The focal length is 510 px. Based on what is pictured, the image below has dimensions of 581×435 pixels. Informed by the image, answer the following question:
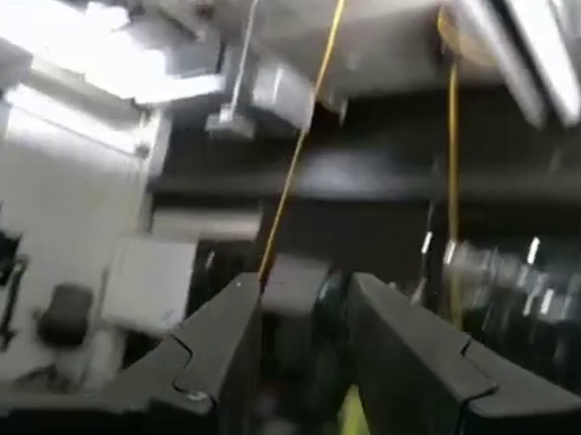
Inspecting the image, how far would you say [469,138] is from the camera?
3.236m

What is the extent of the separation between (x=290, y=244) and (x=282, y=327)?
65.3 cm

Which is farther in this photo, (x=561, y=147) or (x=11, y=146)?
(x=11, y=146)

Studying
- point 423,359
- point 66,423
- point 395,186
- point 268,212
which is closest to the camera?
point 66,423

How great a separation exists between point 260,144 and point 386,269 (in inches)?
60.89

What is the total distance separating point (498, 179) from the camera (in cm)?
307.4

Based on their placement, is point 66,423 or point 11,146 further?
point 11,146

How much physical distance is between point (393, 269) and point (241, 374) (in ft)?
11.453

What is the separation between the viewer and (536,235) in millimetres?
3015

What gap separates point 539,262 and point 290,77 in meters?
1.967

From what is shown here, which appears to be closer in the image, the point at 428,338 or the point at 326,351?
the point at 428,338

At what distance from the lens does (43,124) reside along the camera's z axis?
14.250 feet

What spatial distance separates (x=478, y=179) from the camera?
3.156 metres

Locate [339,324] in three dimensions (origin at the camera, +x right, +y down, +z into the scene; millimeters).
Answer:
(335, 752, 3607)

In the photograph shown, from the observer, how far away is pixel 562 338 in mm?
2843

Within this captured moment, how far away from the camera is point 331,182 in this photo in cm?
383.2

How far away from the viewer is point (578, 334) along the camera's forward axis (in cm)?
280.1

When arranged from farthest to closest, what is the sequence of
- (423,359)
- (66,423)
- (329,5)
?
(329,5) → (423,359) → (66,423)

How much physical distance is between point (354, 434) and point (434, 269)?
4.072ft

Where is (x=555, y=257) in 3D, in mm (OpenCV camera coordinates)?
(1494, 225, 2944)

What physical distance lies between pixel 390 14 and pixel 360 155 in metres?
1.179

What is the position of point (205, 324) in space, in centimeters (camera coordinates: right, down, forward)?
(-1.3, 1.6, 7.7)

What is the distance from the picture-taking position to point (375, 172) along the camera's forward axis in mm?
3628
